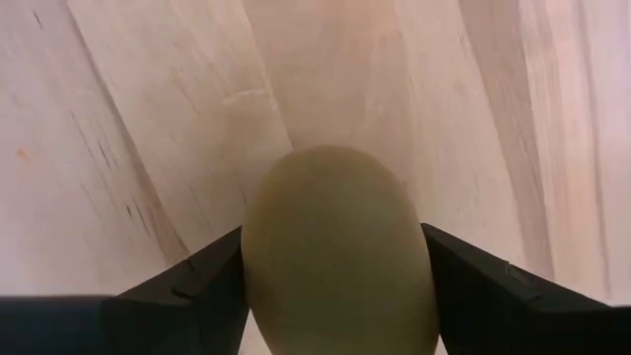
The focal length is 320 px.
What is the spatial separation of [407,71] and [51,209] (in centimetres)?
12.6

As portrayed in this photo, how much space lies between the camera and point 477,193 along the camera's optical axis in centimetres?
12.7

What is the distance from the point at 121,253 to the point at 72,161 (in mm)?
34

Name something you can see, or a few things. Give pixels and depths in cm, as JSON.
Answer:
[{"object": "brownish-green oval fruit", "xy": [335, 246], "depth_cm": 7.4}]

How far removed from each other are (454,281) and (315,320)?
0.036 meters

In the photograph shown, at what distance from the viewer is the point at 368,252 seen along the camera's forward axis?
0.074 m

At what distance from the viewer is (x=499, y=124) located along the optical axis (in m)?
0.123

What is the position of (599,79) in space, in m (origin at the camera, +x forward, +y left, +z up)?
(0.126, -0.115, 0.040)

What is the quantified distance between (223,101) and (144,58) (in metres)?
0.026

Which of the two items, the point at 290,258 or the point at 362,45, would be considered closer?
the point at 290,258

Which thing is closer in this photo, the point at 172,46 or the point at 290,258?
the point at 290,258

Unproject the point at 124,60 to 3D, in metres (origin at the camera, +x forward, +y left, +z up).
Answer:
(0.096, 0.057, 0.036)

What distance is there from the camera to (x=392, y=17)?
0.352ft

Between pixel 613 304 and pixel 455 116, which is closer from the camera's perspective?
pixel 455 116

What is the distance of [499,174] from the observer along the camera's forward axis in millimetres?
127

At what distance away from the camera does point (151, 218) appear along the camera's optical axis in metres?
0.107

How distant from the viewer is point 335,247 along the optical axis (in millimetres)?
74

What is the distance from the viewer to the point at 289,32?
10.3cm
